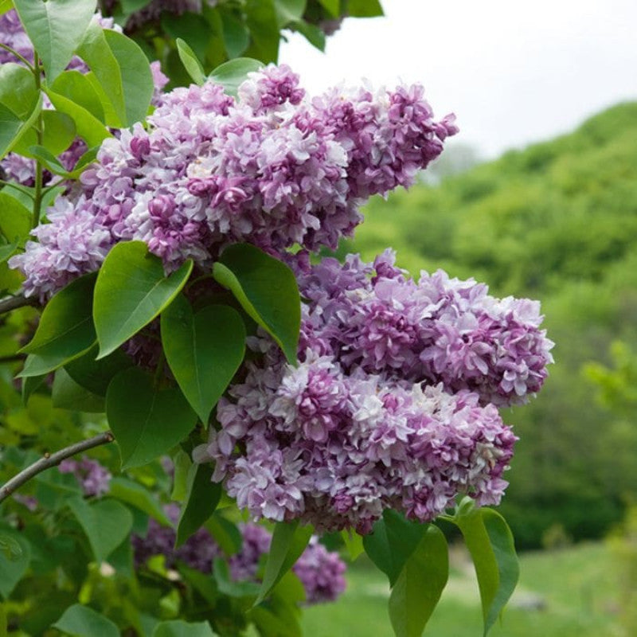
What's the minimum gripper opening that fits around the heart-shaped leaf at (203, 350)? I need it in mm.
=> 36 mm
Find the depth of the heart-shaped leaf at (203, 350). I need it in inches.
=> It's roughly 33.4 in from the lens.
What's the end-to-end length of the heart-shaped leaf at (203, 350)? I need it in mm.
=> 60 mm, roughly.
